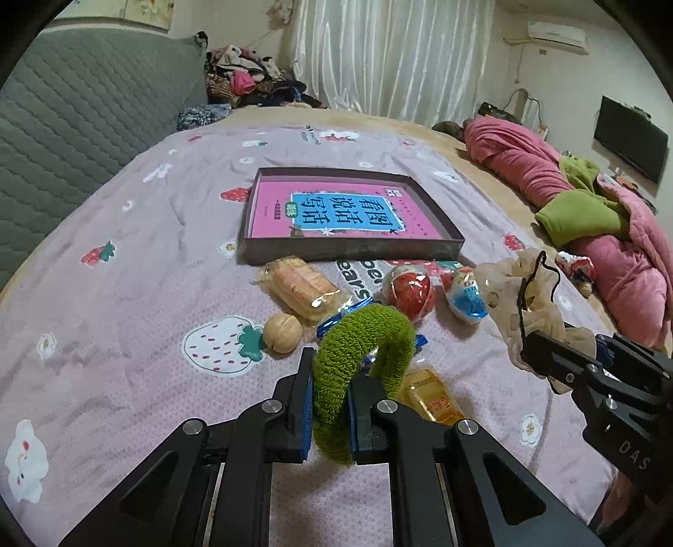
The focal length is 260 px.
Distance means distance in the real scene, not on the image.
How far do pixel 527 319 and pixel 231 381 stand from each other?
20.6 cm

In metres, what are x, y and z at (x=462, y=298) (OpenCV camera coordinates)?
(0.128, 0.010, 0.235)

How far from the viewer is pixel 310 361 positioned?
105mm

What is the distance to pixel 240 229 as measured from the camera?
34.3cm

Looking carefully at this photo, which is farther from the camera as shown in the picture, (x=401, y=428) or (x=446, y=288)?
(x=446, y=288)

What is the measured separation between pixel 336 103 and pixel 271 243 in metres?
2.437

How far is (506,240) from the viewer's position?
16.26 inches

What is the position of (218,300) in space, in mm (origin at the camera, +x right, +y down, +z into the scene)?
(-115, 13, 245)

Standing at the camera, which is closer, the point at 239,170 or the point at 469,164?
the point at 239,170

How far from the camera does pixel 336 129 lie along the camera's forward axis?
82.0 cm

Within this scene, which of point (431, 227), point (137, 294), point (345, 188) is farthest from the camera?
point (345, 188)

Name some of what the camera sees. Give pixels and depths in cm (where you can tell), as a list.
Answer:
- bedsheet [125,294]: 22.2 cm
- box [348,248]: 31.6 cm
- green ring [361,366]

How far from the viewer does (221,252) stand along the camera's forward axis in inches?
11.92

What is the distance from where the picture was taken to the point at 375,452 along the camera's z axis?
6.5 centimetres

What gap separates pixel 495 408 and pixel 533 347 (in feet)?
0.396

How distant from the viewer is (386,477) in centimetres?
14.1

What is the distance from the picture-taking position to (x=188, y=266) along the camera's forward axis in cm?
27.2

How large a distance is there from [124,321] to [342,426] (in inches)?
9.41
